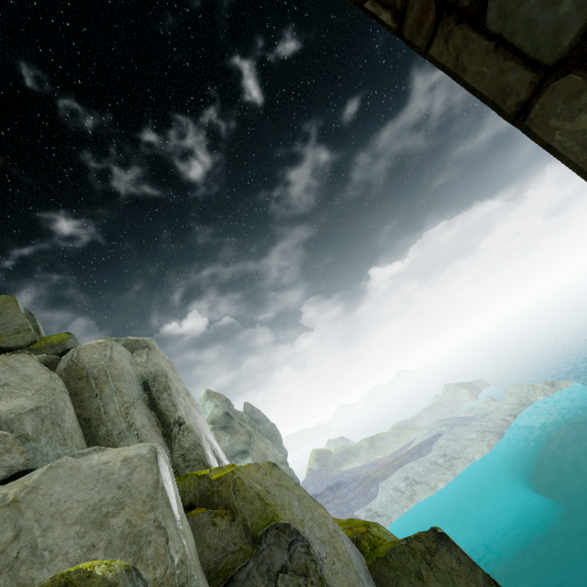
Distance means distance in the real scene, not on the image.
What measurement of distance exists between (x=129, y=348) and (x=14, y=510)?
12132 mm

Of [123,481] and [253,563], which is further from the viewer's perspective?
[253,563]

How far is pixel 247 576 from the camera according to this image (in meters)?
7.41

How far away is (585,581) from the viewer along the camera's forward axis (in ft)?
90.4

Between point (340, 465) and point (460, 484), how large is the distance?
35860 millimetres

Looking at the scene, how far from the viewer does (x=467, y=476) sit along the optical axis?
42.7 meters

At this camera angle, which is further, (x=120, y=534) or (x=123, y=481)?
(x=123, y=481)

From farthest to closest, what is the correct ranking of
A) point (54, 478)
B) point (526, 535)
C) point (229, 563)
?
point (526, 535), point (229, 563), point (54, 478)

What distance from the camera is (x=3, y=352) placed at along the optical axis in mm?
15352

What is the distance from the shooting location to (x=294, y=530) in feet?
27.6

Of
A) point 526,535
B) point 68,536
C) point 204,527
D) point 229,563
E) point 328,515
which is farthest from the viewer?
point 526,535

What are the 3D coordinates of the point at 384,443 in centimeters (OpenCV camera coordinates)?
(2270, 3730, 7300)

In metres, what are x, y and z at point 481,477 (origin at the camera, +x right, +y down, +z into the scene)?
(26.53, 25.88, 41.31)

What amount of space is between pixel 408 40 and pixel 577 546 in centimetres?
4750

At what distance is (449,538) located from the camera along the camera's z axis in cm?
1084

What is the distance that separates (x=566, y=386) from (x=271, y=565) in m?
66.6

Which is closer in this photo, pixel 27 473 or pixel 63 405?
pixel 27 473

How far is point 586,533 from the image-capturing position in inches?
1183

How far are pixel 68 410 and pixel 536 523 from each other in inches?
1773

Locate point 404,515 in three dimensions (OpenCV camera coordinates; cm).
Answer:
(1560, 3140, 4144)

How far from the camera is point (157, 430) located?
39.3ft

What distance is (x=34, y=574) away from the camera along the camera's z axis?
4.08 meters

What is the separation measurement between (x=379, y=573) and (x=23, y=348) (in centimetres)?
1942
